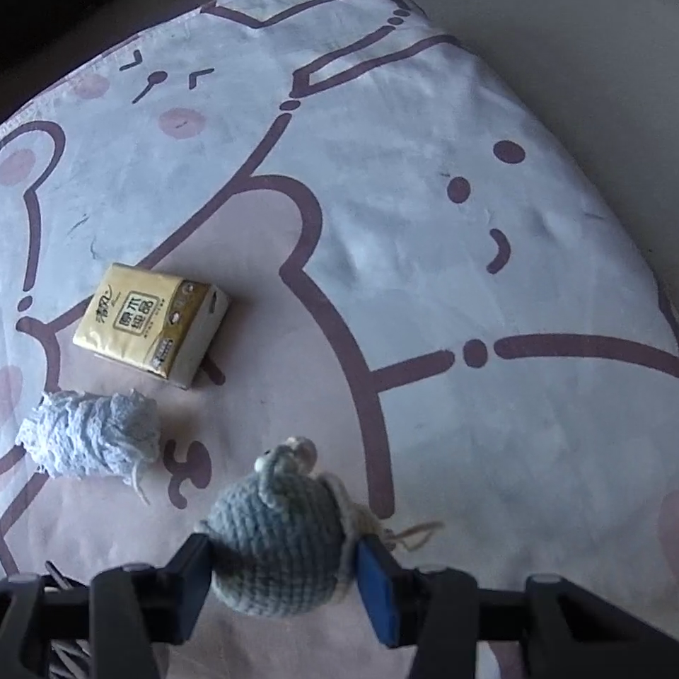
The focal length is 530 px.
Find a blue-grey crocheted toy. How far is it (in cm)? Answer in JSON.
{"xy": [283, 530], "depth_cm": 12.9}
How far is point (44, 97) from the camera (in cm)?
39.0
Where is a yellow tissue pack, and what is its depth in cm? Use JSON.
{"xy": [145, 320], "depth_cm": 25.9}
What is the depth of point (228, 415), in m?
0.26
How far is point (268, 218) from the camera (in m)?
0.28
